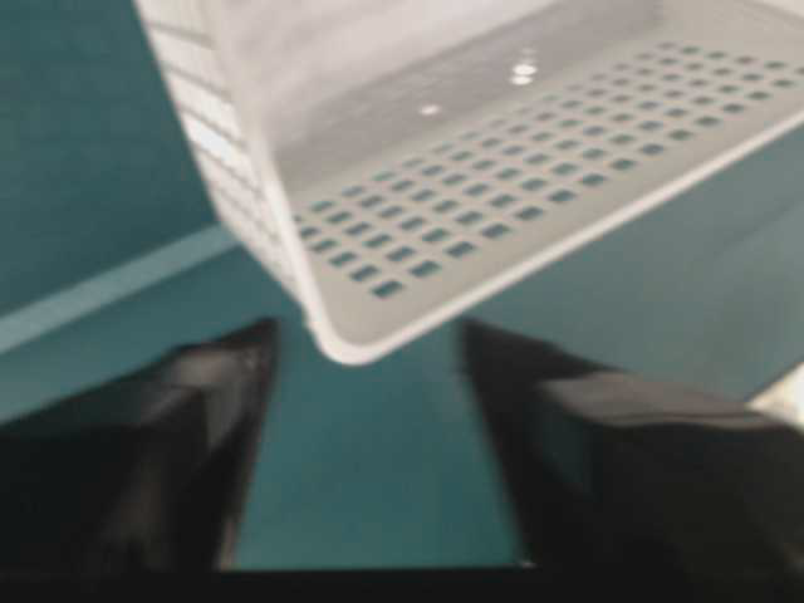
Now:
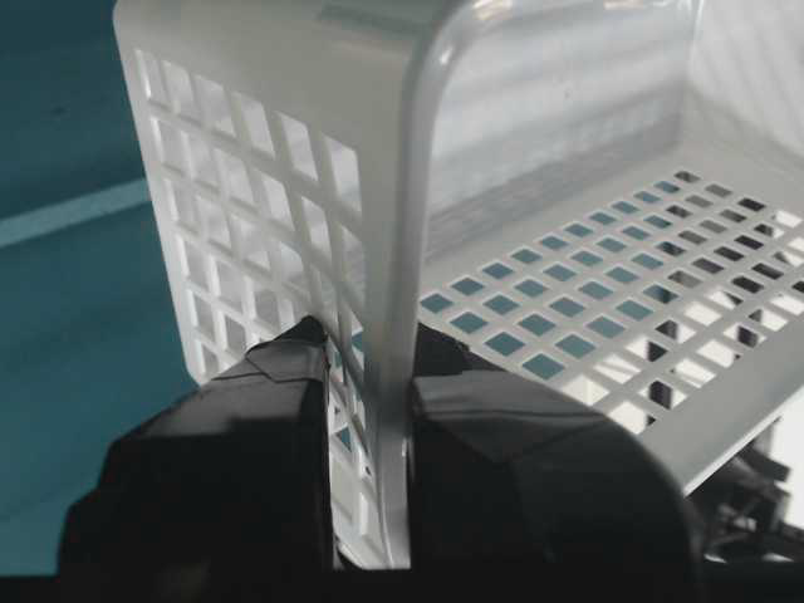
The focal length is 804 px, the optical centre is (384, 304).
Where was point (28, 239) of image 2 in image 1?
hidden
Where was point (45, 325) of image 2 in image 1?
hidden
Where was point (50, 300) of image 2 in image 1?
hidden
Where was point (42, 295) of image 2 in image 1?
hidden
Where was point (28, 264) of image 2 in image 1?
hidden
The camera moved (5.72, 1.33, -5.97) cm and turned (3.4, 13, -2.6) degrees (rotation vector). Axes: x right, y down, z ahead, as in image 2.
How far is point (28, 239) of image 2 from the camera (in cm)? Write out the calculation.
Match in image 1: hidden, so can't triangulate
Depth ≈ 40.2 cm
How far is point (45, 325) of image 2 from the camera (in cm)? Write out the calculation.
Match in image 1: hidden, so can't triangulate
Depth ≈ 42.2 cm
